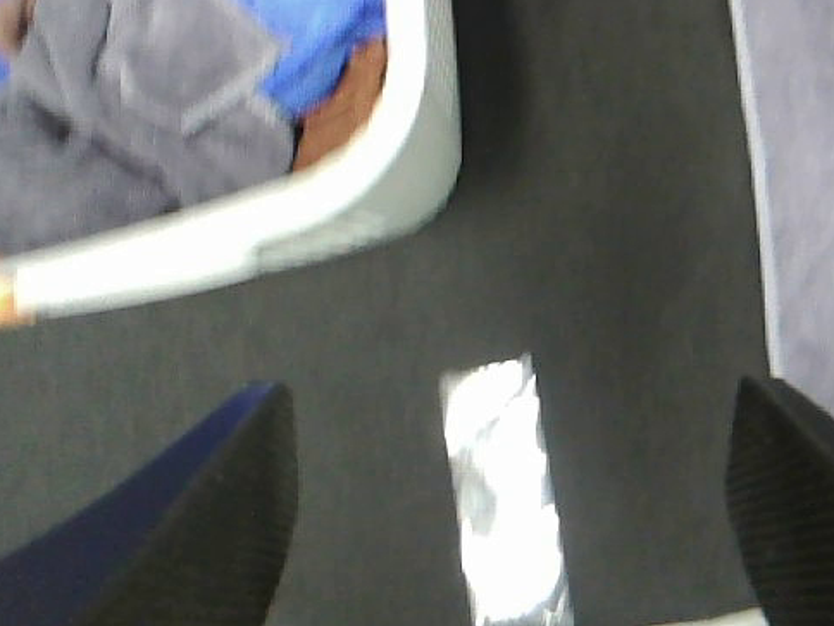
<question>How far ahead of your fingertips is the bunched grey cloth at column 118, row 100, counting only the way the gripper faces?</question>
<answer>approximately 247 millimeters</answer>
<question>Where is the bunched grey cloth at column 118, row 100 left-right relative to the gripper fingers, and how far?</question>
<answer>158 millimeters to the left</answer>
